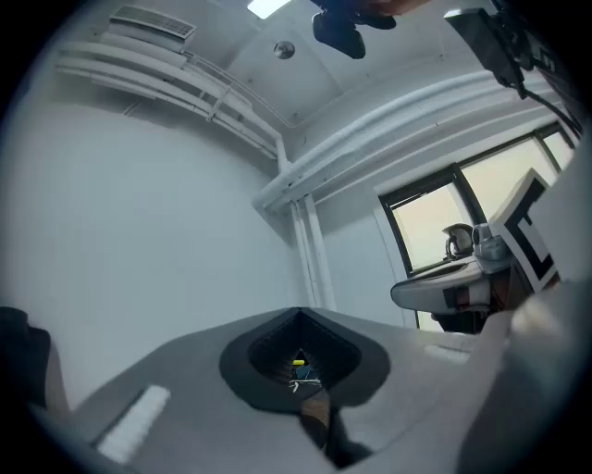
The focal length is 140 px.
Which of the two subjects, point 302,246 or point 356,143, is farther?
point 302,246

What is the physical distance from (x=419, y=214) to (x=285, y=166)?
1448 millimetres

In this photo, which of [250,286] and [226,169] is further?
[226,169]

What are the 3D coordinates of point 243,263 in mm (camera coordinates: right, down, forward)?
(-473, 233, 1153)

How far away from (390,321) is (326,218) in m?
1.176

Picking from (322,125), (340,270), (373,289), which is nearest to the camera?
(373,289)

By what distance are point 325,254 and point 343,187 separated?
0.739 meters

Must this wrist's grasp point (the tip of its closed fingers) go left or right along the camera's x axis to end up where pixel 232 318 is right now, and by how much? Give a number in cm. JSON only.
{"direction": "left", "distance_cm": 49.3}

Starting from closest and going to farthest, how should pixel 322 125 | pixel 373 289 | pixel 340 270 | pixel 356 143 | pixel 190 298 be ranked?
pixel 190 298 → pixel 356 143 → pixel 373 289 → pixel 340 270 → pixel 322 125

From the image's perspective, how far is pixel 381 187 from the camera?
1191mm

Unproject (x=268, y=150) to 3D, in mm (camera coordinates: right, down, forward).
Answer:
(-373, -1095, 1580)

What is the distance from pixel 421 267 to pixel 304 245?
1180 mm

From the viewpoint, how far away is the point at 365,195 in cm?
125.7

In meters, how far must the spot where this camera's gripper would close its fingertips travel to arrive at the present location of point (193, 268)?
1.019

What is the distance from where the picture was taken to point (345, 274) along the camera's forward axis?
127.1 cm

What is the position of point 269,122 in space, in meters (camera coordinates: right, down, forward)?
(-0.377, -1.513, 1.521)

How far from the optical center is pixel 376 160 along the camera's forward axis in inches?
44.97

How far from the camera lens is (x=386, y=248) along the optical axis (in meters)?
1.085

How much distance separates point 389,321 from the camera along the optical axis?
944 mm

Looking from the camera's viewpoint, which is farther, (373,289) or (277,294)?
(277,294)

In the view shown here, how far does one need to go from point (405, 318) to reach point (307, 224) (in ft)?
4.208

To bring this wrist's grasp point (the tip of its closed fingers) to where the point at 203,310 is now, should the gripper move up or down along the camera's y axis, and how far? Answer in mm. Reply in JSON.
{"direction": "down", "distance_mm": 438}

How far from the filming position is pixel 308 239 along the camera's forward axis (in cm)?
140.3

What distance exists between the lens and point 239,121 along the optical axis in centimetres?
117.2

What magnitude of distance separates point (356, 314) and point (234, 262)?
1179 millimetres

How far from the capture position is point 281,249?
5.292 feet

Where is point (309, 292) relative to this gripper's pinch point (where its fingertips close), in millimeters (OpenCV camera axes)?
(95, 456, 1112)
